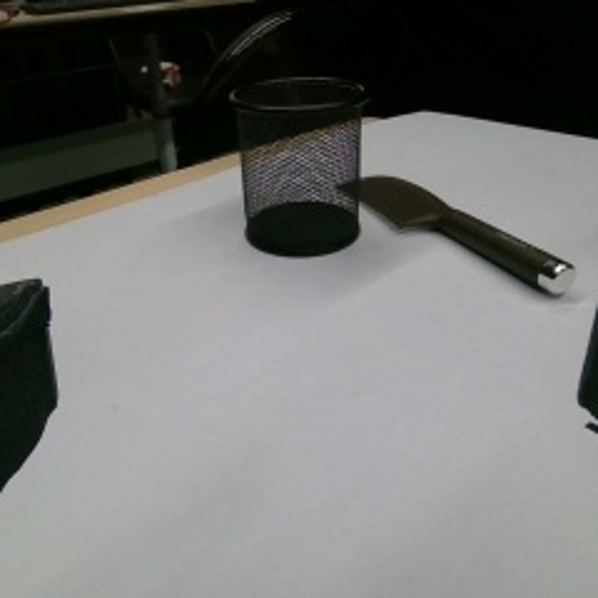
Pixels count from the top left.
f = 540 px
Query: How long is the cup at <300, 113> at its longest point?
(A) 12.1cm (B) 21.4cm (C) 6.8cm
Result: A
